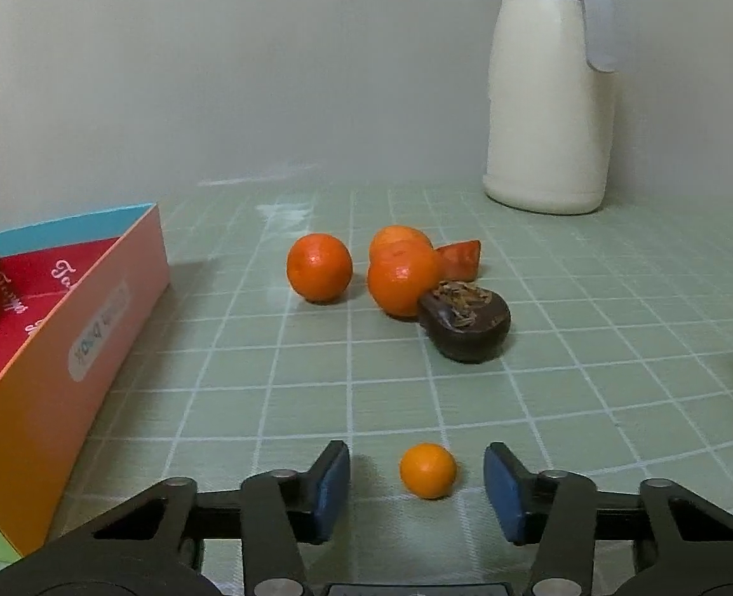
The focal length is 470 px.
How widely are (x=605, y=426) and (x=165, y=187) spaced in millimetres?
541

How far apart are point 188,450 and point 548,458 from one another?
0.463ft

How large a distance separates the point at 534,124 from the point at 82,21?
547mm

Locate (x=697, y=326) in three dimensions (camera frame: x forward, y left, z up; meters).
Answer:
(0.237, -0.199, -0.014)

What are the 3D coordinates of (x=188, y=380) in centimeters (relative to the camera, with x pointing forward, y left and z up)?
(21.7, 8.7, -3.8)

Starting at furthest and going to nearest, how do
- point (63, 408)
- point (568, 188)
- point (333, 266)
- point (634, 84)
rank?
point (634, 84) > point (568, 188) > point (333, 266) > point (63, 408)

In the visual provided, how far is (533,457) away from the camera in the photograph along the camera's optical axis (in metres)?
0.16

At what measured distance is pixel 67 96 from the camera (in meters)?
0.48

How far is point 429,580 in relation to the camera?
121 millimetres

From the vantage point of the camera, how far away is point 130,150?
518 mm

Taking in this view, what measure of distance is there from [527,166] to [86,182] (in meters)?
0.53

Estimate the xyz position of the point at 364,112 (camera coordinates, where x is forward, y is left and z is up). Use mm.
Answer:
(506, 5, 207)

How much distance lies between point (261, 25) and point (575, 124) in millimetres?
349

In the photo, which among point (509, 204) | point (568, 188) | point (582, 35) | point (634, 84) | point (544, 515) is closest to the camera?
point (544, 515)

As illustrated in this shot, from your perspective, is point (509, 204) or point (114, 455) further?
point (509, 204)

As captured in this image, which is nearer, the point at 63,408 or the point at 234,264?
the point at 63,408

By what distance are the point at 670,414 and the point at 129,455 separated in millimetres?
234

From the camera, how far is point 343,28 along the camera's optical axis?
1.521ft

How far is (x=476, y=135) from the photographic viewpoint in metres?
0.51

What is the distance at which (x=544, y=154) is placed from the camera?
1.288ft

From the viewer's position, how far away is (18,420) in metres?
0.13

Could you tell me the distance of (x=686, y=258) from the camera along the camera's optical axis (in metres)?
0.33

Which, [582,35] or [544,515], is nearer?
[544,515]
